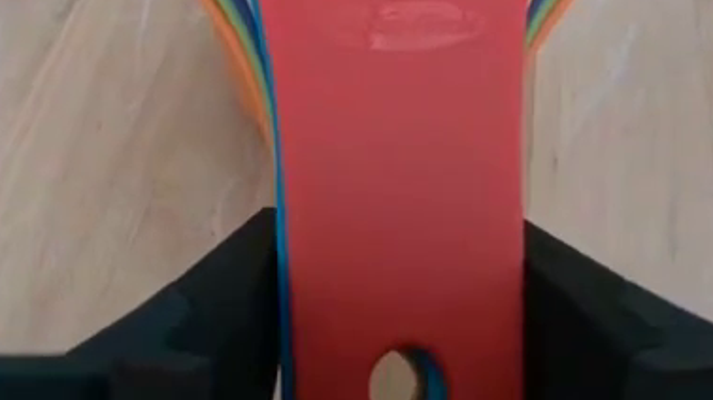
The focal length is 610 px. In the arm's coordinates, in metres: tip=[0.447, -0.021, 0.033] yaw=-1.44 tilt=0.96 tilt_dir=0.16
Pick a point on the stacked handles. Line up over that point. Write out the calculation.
Stacked handles: pixel (402, 331)
Going straight down, the gripper lands at: (368, 231)
Gap right in the picture ≈ 0.003 m
Gap up in the picture ≈ -0.025 m
Picture right, in the arm's axes = (cos(yaw), sin(yaw)) = (cos(-1.44), sin(-1.44)) = (0.130, -0.991)
Picture up, in the arm's axes = (-sin(yaw), cos(yaw)) = (0.991, 0.130)
Move = gap right * picture right + gap up * picture up = 0.003 * (0.130, -0.991) + (-0.025) * (0.991, 0.130) = (-0.024, -0.006) m
Target = tip + move = (0.447, -0.021) + (-0.024, -0.006) = (0.423, -0.027) m
Length of the move = sqrt((-0.024)^2 + (-0.006)^2) = 0.025 m
Lined up before the move (within 0.02 m)? 0.025 >= 0.02, so no
